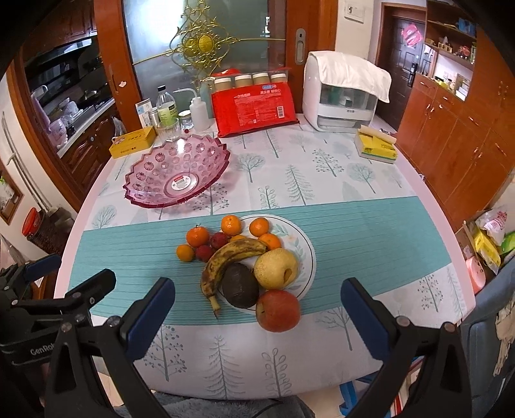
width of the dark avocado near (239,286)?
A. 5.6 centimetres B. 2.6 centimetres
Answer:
A
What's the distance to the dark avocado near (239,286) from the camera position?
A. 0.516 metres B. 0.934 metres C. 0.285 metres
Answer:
C
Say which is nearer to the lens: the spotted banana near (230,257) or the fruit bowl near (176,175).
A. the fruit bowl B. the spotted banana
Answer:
B
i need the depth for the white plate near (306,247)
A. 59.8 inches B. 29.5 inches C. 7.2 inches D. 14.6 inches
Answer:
D
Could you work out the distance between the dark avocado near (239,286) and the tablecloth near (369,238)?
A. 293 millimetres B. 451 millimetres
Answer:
A
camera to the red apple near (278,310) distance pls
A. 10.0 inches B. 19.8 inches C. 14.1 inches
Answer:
A
